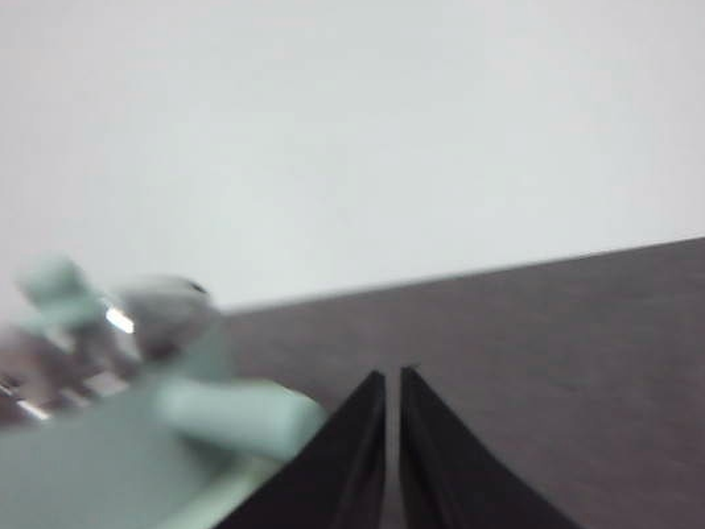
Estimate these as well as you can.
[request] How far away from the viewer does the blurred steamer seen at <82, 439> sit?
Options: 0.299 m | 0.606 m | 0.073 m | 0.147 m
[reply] 0.299 m
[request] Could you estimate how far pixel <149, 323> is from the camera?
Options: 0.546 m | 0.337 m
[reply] 0.337 m
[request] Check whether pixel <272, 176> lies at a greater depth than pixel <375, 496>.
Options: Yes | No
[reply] Yes
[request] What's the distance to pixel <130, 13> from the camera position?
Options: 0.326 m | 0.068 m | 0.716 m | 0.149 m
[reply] 0.716 m
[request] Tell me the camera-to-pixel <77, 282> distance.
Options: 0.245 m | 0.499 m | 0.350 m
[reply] 0.350 m
